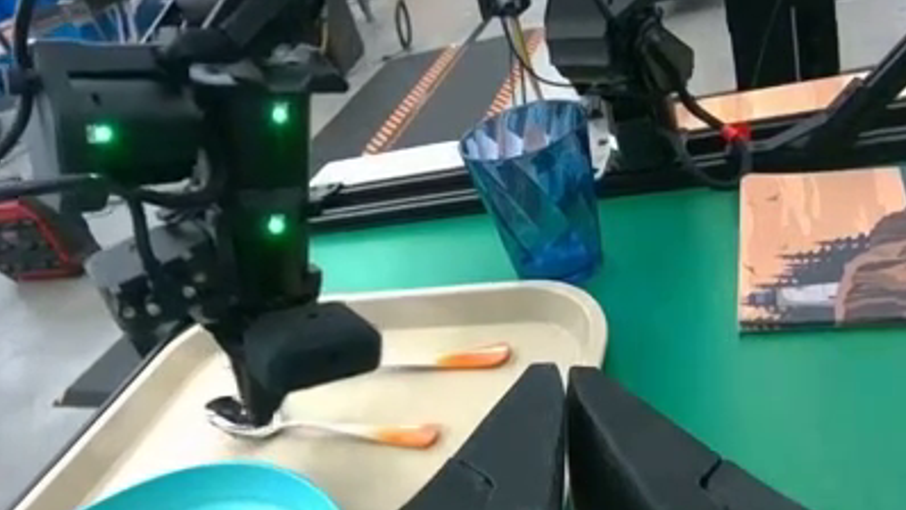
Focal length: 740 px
By how much should the gripper move forward to bring its tips level with the spoon at 335,429?
approx. 30.6 cm
By how much should the gripper move forward to bring its tips level with the fork at 449,360?
approx. 34.1 cm
Gripper-to-spoon at 335,429 alignment offset, please.
11.4 cm left, 20.0 cm down
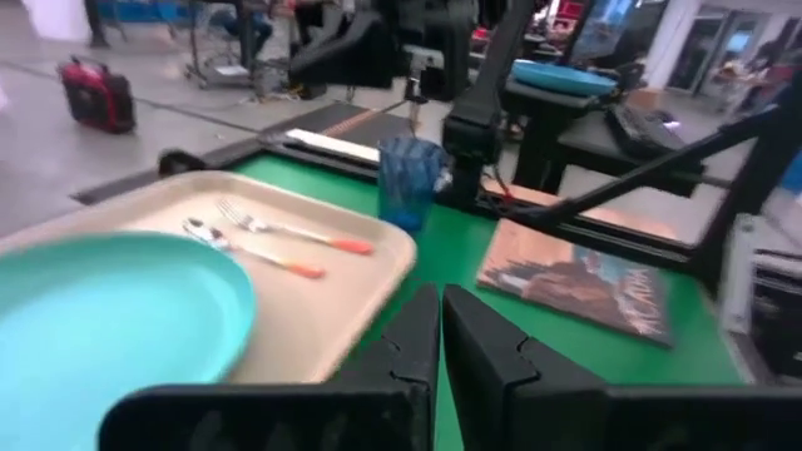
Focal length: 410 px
By how much should the gripper move forward to bring its tips level with the spoon at 251,249?
approx. 33.5 cm
By how much should the gripper move forward to bring its tips level with the fork at 291,229?
approx. 38.8 cm
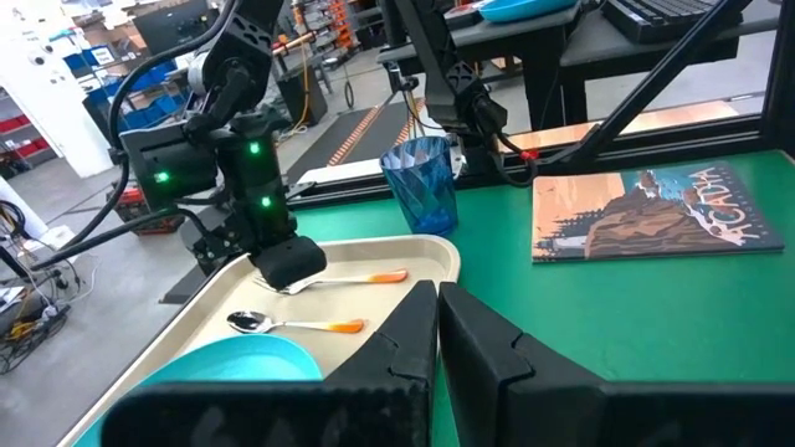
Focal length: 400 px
By how much should the gripper move forward to bring its tips level with the fork at 352,279?
approx. 35.1 cm
By how much should the gripper move forward to bring its tips level with the spoon at 292,325?
approx. 30.3 cm
